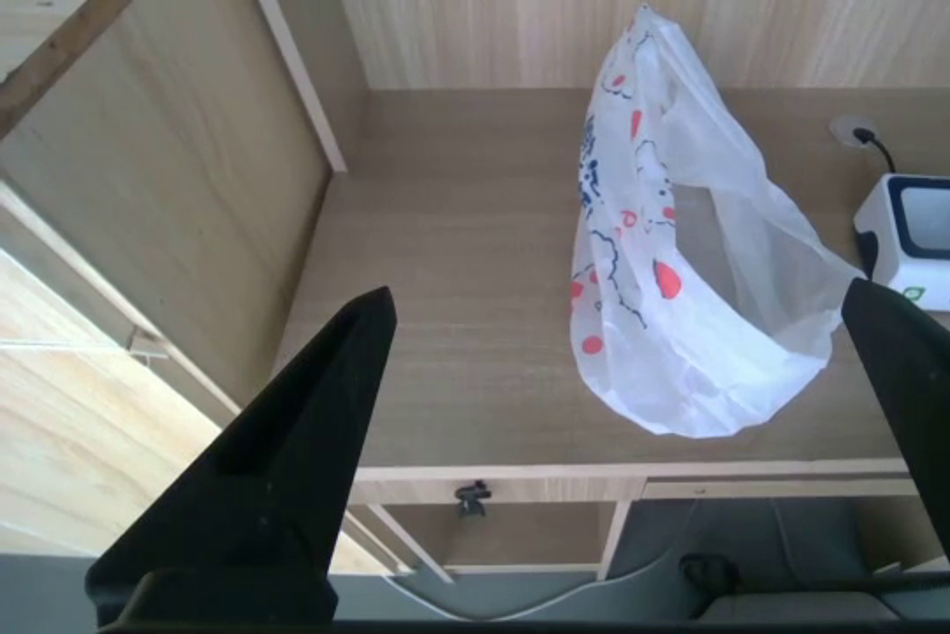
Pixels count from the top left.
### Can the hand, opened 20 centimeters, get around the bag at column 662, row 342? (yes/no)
No.

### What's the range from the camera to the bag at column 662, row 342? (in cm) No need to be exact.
44

